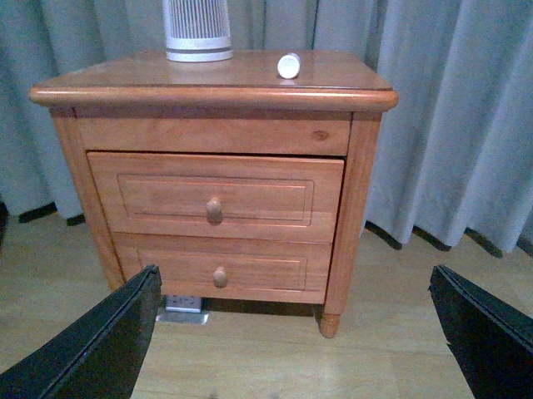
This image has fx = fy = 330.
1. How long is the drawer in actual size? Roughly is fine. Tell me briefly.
close to 15 in
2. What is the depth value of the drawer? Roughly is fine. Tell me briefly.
The depth is 20 in.
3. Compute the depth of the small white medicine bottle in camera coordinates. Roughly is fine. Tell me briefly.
Looks like 18 in.
